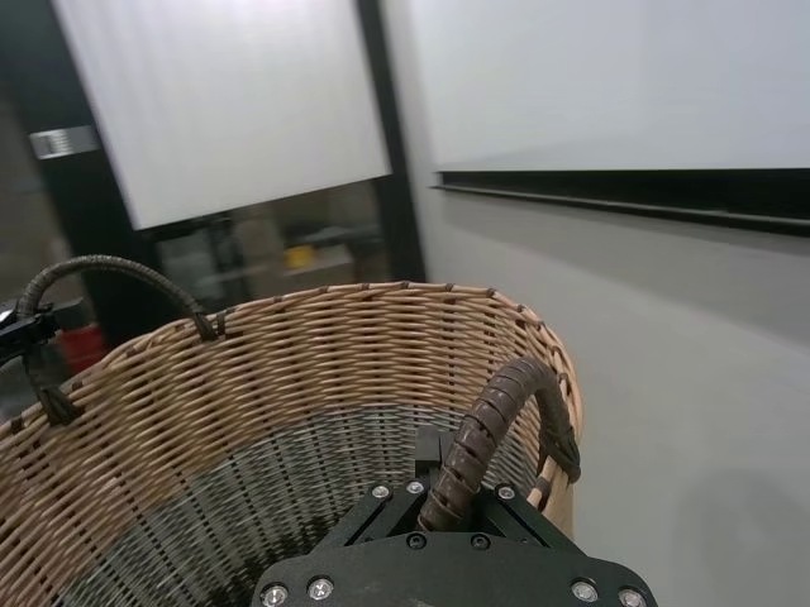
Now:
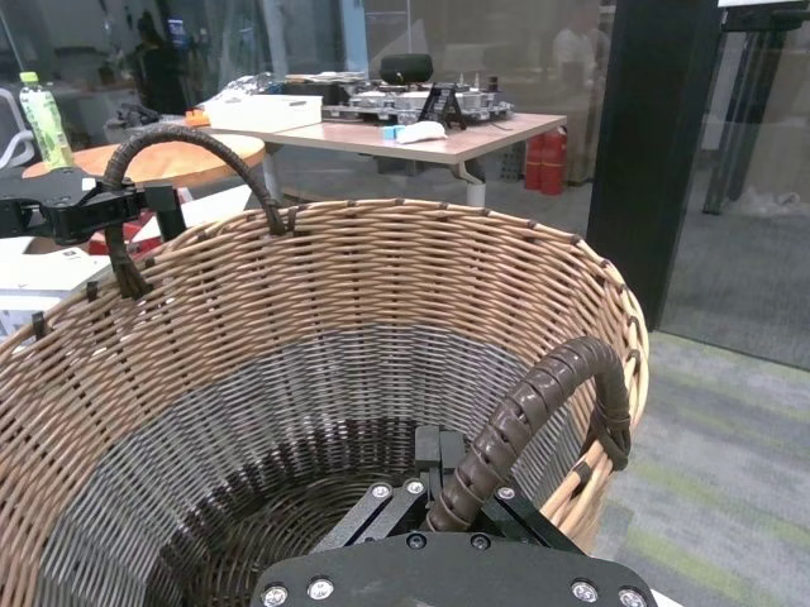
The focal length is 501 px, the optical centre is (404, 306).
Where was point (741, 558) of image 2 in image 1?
out of view
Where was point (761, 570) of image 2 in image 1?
out of view
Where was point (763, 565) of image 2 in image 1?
out of view
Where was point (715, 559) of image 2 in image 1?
out of view
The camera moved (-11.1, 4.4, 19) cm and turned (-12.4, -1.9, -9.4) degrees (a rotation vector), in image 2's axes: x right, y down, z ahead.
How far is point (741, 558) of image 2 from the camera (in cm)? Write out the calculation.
In image 1: out of view, so can't triangulate
Depth ~ 103.2 cm
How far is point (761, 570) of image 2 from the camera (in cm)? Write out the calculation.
In image 1: out of view, so can't triangulate
Depth ~ 100.6 cm
